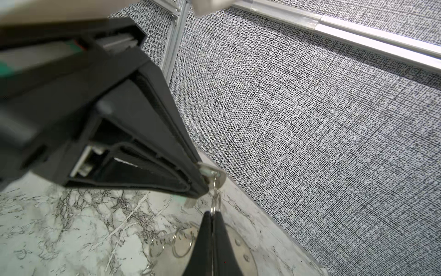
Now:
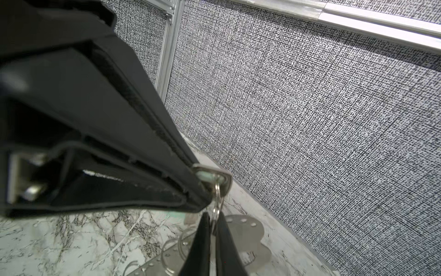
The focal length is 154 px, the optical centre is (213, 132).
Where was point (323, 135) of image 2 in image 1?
[316, 138]
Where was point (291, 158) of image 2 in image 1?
[285, 159]
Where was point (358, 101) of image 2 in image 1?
[348, 107]
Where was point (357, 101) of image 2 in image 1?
[348, 107]
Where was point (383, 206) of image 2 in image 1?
[368, 206]
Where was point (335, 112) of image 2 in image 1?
[327, 116]
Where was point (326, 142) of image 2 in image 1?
[318, 144]
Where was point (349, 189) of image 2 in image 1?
[337, 189]
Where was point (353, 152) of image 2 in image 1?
[343, 154]
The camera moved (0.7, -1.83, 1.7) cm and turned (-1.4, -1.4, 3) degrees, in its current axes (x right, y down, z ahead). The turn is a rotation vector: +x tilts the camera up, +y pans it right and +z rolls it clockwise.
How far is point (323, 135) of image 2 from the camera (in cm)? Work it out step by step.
Match in image 1: (316, 138)
Lens distortion: small
With the camera's turn undone = (316, 138) rotated by (1.4, 1.4, -3) degrees = (322, 129)
Parallax in y = 129 - 135 = -6 px, too small to triangulate
Depth ≈ 39.0 cm
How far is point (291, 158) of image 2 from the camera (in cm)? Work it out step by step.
Match in image 1: (285, 159)
Lens distortion: small
With the camera's turn undone = (285, 159) rotated by (1.4, 1.4, -3) degrees = (291, 152)
Parallax in y = 152 - 158 = -6 px, too small to triangulate
Depth ≈ 44.6 cm
